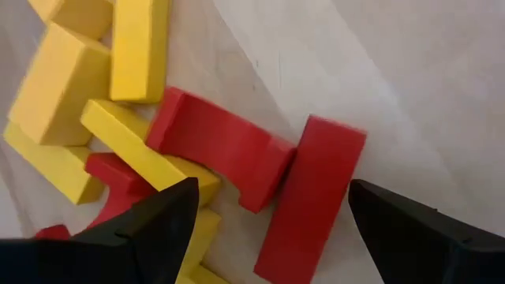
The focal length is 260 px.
| Wrist image vertical direction from the tool axis for the small yellow block seen at x=114, y=125 | Up. |
| Wrist image vertical direction from the tool axis for the red block seen at x=332, y=142 | Up. |
| end effector lateral offset to the red block seen at x=332, y=142 | Right 2.1cm. |
